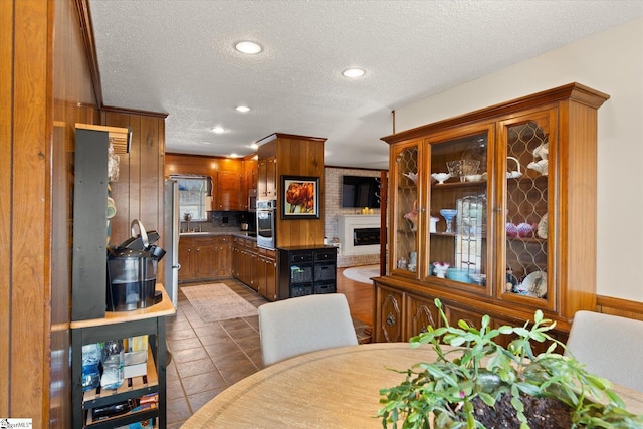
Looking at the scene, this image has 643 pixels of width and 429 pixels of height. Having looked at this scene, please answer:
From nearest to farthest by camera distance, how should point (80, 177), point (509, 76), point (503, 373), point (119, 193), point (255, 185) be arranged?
point (503, 373) < point (80, 177) < point (509, 76) < point (119, 193) < point (255, 185)

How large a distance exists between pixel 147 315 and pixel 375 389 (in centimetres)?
131

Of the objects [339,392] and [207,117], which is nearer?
[339,392]

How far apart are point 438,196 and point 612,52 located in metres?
1.37

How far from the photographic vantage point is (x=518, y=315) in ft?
7.06

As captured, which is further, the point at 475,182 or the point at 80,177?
the point at 475,182

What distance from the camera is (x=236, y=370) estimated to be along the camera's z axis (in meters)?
3.07

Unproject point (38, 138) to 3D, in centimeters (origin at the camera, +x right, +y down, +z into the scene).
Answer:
(-83, -22, 105)

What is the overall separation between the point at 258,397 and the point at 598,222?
7.06ft

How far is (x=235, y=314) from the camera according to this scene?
467 centimetres

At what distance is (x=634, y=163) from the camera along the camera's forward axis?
198 cm

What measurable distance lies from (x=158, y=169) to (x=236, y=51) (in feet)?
6.82

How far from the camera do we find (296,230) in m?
5.20

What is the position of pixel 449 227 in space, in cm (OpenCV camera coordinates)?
(103, 10, 287)

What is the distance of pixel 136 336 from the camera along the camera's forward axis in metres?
1.90

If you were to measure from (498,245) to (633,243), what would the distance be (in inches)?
26.6

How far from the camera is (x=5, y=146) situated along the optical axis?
3.33ft

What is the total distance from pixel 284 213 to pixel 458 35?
11.2 ft

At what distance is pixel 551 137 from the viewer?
2.08 metres

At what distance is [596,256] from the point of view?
212cm

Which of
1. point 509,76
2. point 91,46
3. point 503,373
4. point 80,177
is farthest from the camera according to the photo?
point 509,76

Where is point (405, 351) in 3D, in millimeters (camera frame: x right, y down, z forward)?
(375, 611, 1598)

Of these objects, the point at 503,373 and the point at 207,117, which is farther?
the point at 207,117
